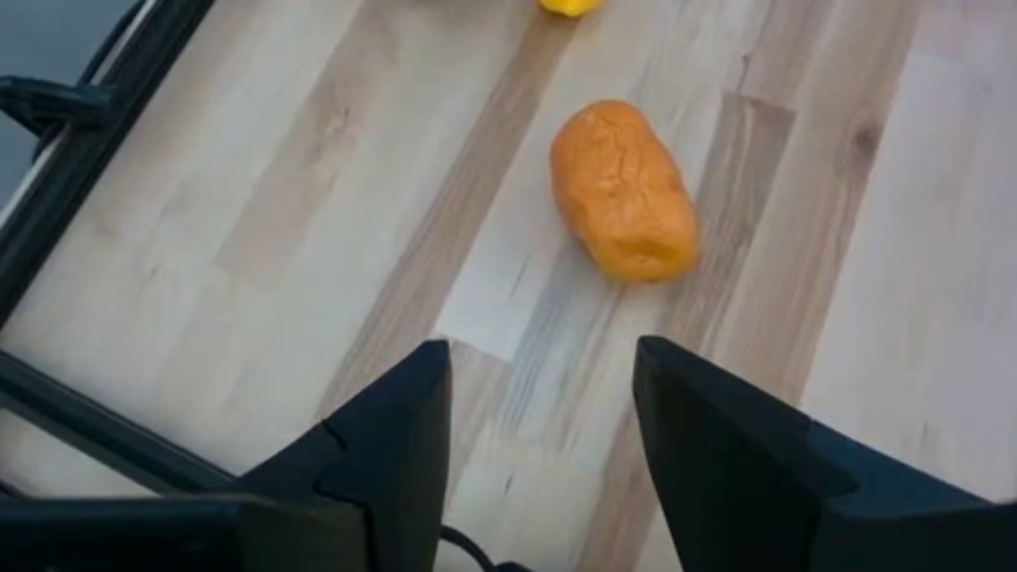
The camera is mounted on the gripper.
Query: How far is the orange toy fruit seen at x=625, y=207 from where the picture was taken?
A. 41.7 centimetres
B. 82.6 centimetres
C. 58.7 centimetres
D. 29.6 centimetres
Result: D
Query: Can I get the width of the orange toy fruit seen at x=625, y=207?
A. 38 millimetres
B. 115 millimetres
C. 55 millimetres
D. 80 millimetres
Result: C
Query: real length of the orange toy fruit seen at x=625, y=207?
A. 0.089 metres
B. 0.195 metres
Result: A
